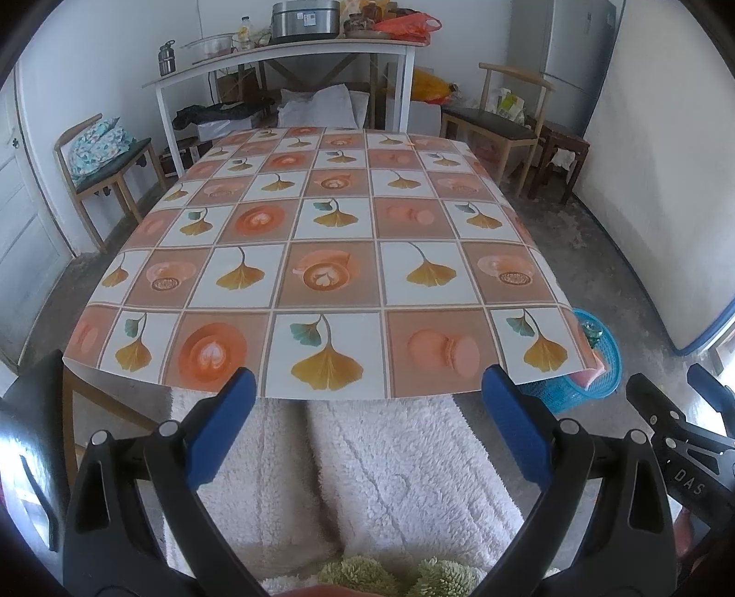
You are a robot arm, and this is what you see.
please estimate depth for the spot at pixel (160, 264) Answer: 28.2cm
What's the camera's distance to the counter at (331, 256)? Answer: 29.6cm
Who's closer to the camera, the fleecy blanket at (368, 482) or the spot at pixel (464, 219)? Answer: the fleecy blanket at (368, 482)
Which of the spot at pixel (504, 385) and the spot at pixel (398, 182) is at the front, depth-wise? Answer: the spot at pixel (504, 385)
Depth-wise, which is further back, the spot at pixel (412, 92) or the spot at pixel (377, 501)? Answer: the spot at pixel (412, 92)
The spot at pixel (182, 83) is how far from the camera? Answer: 124.8cm
Calculate the distance from the counter at (331, 256) to the fleecy blanket at (368, 482). Answer: 21.9cm
